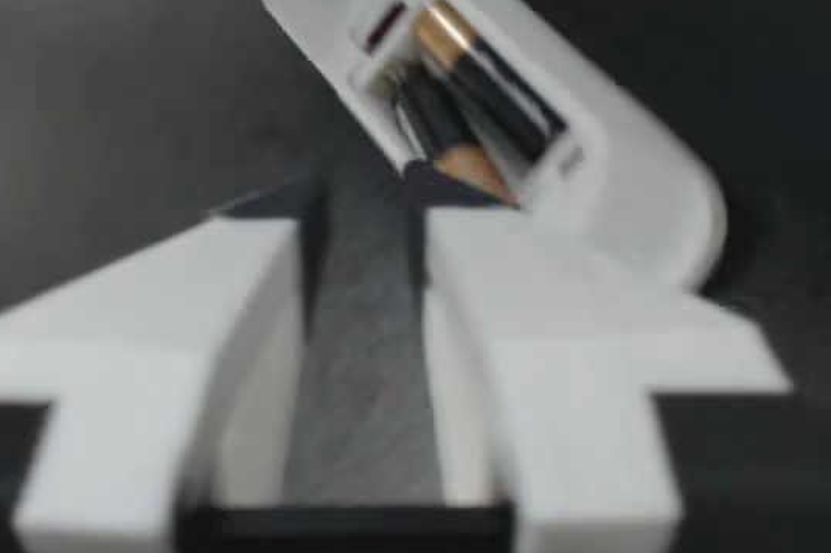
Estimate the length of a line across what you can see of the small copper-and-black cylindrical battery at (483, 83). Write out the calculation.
Real size ≈ 1.2 cm
Endpoints: (466, 100), (506, 62)
Apparent size = √((506 − 466)² + (100 − 62)²) = 55 px
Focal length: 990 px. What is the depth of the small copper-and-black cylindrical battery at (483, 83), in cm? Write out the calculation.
Distance from the camera = focal length × real size ÷ apparent size = 990 × 1.2 ÷ 55 = 21.6 cm
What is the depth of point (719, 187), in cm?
20.1
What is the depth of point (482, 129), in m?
0.220
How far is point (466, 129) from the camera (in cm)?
21.9
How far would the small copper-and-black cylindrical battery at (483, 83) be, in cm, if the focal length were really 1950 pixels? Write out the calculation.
Distance from the camera = focal length × real size ÷ apparent size = 1950 × 1.2 ÷ 55 = 42.5 cm
